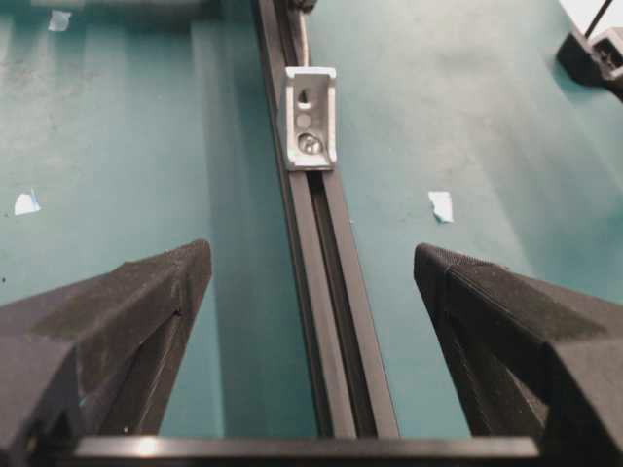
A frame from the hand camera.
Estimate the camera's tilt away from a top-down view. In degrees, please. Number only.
39
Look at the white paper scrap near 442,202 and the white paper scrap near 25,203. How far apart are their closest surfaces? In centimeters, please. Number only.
16.9
